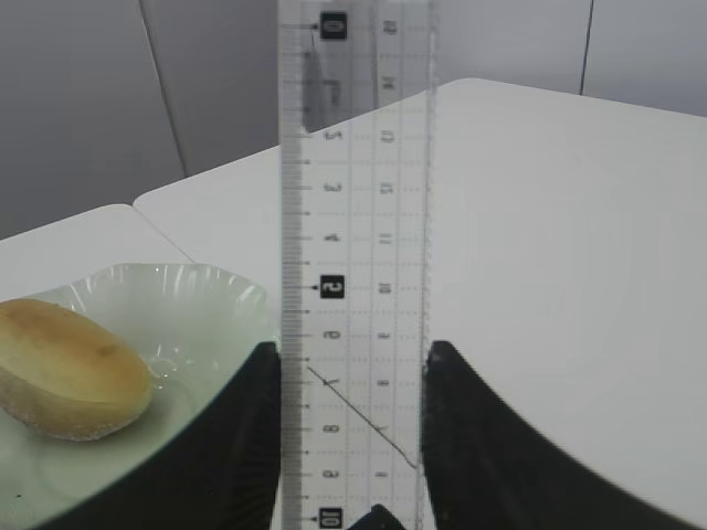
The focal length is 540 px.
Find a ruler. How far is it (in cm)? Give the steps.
Location: (354, 253)
Endpoints: (282, 264), (425, 264)
Apparent span = 425 − 282 = 143 px
Actual span ≈ 2.8 cm
Distance = focal length × actual span / apparent span = 540 × 2.8 / 143 = 10.6 cm
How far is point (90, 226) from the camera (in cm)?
59.6
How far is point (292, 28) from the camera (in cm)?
10.0
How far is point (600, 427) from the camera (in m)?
0.31
